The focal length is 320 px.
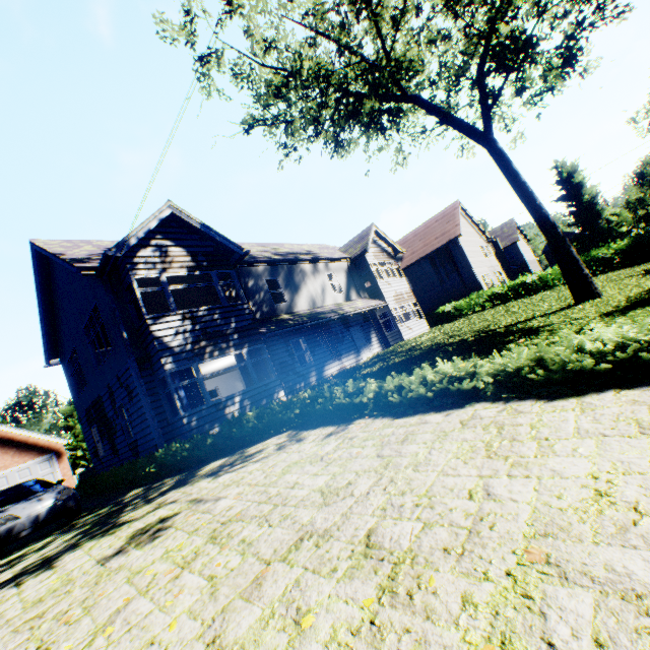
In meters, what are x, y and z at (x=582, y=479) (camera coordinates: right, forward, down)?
(2.09, 2.63, 1.26)

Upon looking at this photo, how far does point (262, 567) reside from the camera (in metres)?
2.97

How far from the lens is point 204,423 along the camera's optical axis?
10836 millimetres

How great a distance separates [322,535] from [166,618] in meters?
1.44

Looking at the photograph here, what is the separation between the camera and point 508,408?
4641mm

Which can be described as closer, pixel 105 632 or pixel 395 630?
pixel 395 630

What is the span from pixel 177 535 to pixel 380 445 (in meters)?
3.04

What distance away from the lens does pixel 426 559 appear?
2.38 m

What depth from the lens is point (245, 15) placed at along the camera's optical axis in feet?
41.9

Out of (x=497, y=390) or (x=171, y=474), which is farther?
(x=171, y=474)

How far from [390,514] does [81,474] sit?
23794 millimetres

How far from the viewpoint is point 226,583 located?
9.58 ft

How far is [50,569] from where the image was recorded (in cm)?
469

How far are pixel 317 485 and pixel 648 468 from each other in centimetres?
332

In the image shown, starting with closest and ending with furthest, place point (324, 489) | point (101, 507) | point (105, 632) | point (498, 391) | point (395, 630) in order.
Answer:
point (395, 630)
point (105, 632)
point (324, 489)
point (498, 391)
point (101, 507)

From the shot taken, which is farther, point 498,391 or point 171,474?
point 171,474

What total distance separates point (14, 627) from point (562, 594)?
5.19 metres

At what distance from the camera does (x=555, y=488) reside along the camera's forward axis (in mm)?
2654

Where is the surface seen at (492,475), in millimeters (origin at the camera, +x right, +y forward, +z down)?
(1612, 3137, 1456)

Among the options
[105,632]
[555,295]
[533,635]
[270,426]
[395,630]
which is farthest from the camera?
[555,295]

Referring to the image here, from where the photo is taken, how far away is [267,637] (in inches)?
86.0

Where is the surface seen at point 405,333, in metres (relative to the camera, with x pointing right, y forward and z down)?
(5.47, 22.02, 0.58)

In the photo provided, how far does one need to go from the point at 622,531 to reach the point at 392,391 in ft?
15.7
